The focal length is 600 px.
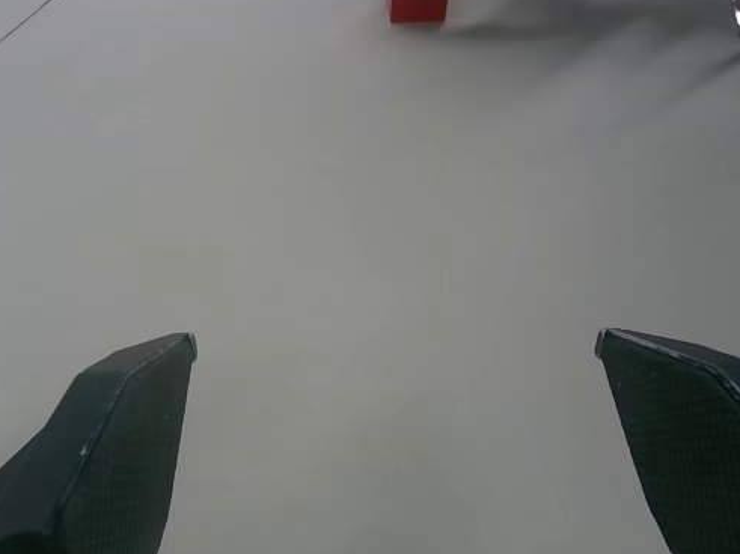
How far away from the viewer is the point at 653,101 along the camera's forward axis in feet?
0.930

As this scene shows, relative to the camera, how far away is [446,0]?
1.048 feet

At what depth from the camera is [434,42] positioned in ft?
1.033

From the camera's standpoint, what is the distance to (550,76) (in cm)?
29.4

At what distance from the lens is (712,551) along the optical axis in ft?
0.240

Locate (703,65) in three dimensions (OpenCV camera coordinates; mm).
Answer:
(163, -104, 306)

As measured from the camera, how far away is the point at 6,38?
32.0cm

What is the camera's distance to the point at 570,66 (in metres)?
0.300

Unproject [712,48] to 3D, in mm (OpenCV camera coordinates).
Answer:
(173, -116, 316)

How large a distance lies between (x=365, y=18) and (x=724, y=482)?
31.4 cm

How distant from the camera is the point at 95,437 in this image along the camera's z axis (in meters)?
0.061

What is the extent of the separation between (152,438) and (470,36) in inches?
11.54

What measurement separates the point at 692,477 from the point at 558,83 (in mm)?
248

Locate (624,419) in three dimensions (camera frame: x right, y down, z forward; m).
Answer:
(0.040, 0.023, 0.095)

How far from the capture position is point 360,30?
32.5 cm
